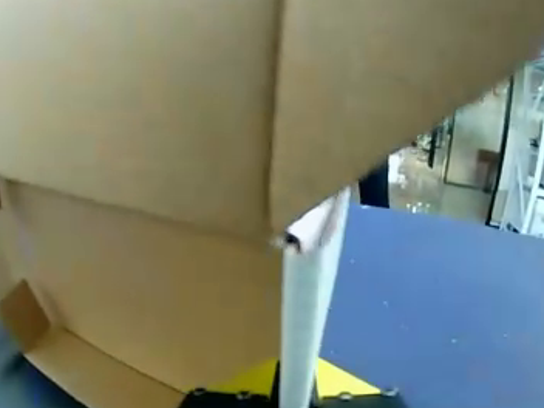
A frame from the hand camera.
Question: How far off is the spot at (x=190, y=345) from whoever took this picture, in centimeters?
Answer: It's roughly 12.8 cm from the lens.

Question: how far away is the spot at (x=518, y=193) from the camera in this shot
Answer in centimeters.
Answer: About 240.9 cm from the camera.

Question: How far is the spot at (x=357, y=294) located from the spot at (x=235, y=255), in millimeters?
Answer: Close to 210 mm.

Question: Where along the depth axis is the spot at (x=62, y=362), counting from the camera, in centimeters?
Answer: 16.1 cm from the camera.

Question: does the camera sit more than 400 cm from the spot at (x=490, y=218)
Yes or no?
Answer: no

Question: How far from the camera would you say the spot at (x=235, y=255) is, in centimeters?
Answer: The spot at (x=235, y=255) sits about 9.8 cm away.

